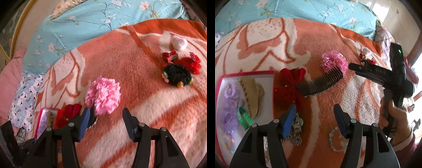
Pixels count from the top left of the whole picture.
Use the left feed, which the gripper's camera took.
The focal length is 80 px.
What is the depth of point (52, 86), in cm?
41.9
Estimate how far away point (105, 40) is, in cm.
30.6
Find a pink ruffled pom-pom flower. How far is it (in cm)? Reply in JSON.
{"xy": [103, 94], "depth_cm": 16.1}
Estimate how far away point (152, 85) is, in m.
0.14
